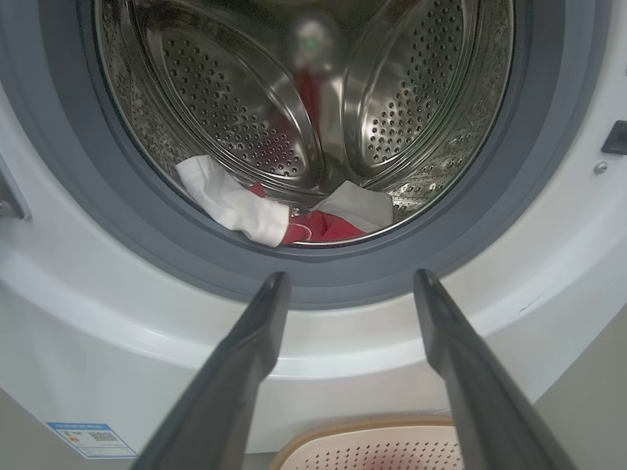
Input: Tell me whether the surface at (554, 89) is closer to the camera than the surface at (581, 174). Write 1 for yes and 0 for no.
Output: 1
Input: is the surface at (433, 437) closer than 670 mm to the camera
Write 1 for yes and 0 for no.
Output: 1
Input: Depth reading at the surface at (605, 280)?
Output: 246 mm.
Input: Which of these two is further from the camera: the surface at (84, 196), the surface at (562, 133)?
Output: The surface at (84, 196).
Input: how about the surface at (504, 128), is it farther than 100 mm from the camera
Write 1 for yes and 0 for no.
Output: 1
